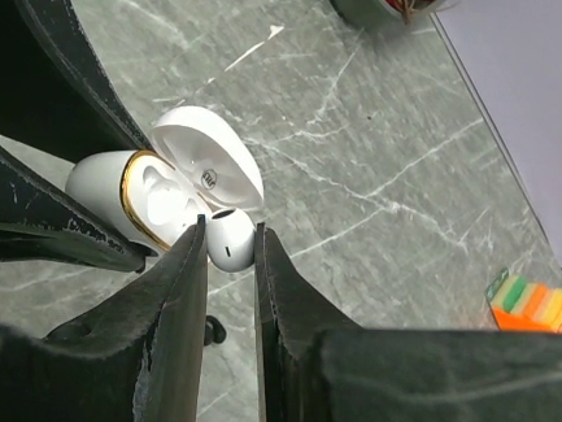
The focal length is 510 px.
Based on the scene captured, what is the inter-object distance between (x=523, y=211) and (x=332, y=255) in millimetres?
432

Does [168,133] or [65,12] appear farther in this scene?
[168,133]

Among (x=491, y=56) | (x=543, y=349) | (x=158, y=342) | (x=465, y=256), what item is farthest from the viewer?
(x=491, y=56)

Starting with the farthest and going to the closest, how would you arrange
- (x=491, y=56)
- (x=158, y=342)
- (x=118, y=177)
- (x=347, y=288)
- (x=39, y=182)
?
(x=491, y=56)
(x=347, y=288)
(x=118, y=177)
(x=39, y=182)
(x=158, y=342)

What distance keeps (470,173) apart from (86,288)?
540 mm

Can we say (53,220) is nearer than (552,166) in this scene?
Yes

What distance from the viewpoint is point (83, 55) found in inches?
4.82

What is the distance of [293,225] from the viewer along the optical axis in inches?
18.69

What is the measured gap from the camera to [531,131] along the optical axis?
77.0 centimetres

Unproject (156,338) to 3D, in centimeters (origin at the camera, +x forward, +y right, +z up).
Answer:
(7.5, -1.8, -1.9)

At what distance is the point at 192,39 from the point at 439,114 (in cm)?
37.8

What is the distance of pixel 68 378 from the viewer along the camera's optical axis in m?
0.044

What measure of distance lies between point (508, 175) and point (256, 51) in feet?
1.572

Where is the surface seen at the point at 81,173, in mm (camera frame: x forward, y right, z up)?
(141, -57, 11)

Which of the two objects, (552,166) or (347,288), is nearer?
(347,288)

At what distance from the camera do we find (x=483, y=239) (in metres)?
0.698

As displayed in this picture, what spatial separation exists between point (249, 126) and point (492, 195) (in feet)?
1.416

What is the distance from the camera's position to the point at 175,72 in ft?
1.350

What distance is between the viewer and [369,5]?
528 millimetres

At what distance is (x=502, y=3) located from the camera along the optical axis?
2.246 ft

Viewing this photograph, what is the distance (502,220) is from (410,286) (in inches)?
9.83

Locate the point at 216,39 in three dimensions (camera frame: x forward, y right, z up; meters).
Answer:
(0.445, -0.058, 0.153)

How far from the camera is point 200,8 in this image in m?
0.438
